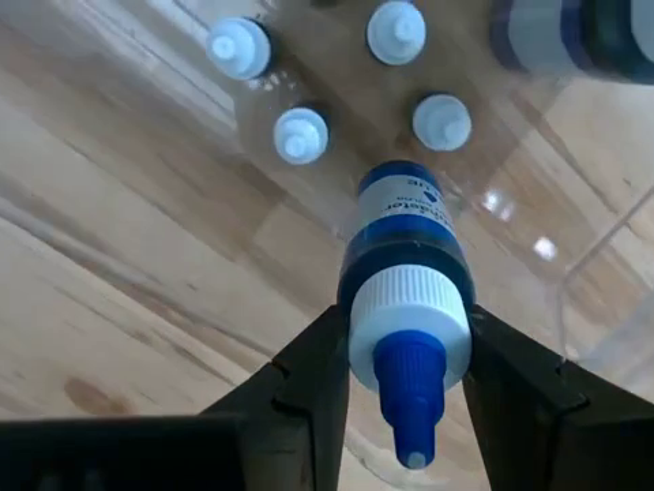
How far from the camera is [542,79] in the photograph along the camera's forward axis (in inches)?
6.78

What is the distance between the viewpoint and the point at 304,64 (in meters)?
0.173

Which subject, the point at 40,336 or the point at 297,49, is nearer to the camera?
the point at 297,49

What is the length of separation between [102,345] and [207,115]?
0.126 m

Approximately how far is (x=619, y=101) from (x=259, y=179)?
0.509 feet

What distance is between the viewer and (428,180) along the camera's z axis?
0.157 meters

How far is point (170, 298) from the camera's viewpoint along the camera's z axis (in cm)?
21.4

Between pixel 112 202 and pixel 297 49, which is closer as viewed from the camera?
pixel 297 49

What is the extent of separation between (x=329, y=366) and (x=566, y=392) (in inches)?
1.44

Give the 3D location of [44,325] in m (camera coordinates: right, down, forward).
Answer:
(-0.134, 0.038, 0.221)

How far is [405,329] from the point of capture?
93 mm

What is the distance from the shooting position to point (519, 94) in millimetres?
175

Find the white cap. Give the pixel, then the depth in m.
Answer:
(408,325), 0.092 m

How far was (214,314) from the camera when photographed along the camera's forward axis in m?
0.217

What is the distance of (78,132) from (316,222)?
10.2 centimetres

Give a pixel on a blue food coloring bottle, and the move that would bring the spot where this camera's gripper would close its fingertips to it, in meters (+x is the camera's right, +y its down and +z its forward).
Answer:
(402, 239), offset (-0.001, -0.020, 0.002)

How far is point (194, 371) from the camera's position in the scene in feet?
0.757

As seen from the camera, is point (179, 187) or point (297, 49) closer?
point (297, 49)

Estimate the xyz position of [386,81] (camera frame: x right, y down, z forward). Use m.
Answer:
(0.024, -0.065, 0.174)
